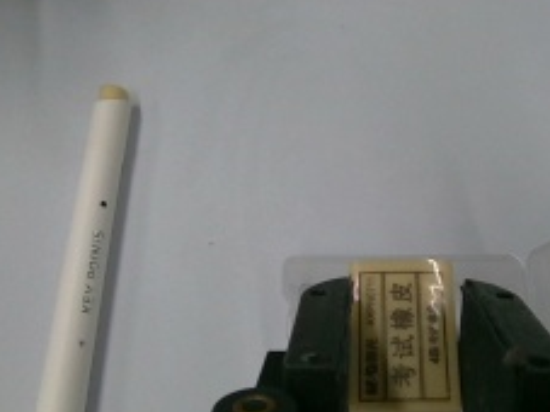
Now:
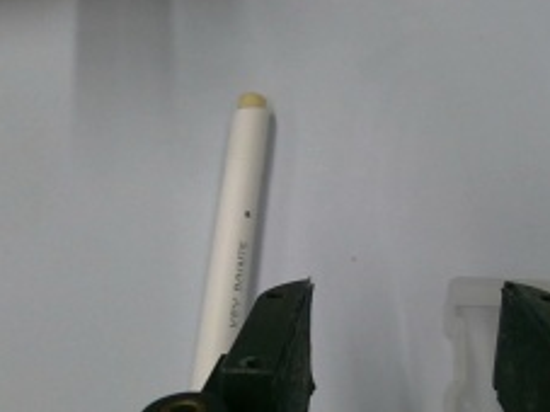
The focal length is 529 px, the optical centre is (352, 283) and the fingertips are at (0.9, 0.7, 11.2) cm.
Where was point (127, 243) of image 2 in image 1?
out of view
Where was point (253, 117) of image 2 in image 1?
[113, 108]
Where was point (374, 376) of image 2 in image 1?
[227, 357]
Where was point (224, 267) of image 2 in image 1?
[78, 257]
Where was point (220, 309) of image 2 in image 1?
[74, 297]
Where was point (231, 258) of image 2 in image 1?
[85, 247]
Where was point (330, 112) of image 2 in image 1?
[194, 101]
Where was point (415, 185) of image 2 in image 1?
[273, 169]
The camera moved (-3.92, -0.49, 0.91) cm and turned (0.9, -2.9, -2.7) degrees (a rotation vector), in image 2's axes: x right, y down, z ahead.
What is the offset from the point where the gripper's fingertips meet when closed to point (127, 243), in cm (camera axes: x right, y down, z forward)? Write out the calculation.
Match in image 1: out of view, so can't triangulate
Depth ≈ 18.1 cm
Right of the camera = (x − centre x) × depth ÷ focal length = (127 − 352) × 18.1 ÷ 529 = -7.7 cm
Down from the camera = (y − centre y) × depth ÷ focal length = (243 − 283) × 18.1 ÷ 529 = -1.4 cm
From the fingertips = (right, down, depth) − fingertips = (-7.7, -1.4, 18.1) − (0.9, 0.7, 11.2) = (-8.6, -2.1, 6.9) cm
Between the fingers? no
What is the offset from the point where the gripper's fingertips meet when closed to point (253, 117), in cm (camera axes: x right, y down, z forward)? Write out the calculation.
Match in image 1: (113, 108)
Lens distortion: small
Without the rotation = (113, 108) rotated by (-0.9, 2.9, 2.7) degrees = (154, 111)
Parallax in x = 154 − 253 = -99 px
Pixels from centre = 154 − 352 = -198 px
Depth = (focal length × move right − pixels from centre × move ahead) ÷ parallax = (529 × (-3.92) − (-198) × 0.91) ÷ (-99) = (-2073.68 − (-180.18)) ÷ (-99) = -1893.5 ÷ (-99) = 19.1 cm
Right of the camera = (x − centre x) × depth ÷ focal length = (253 − 352) × 19.1 ÷ 529 = -3.6 cm
Down from the camera = (y − centre y) × depth ÷ focal length = (117 − 283) × 19.1 ÷ 529 = -6.0 cm
From the fingertips = (right, down, depth) − fingertips = (-3.6, -6.0, 19.1) − (0.9, 0.7, 11.2) = (-4.5, -6.7, 7.9) cm
Between the fingers? no
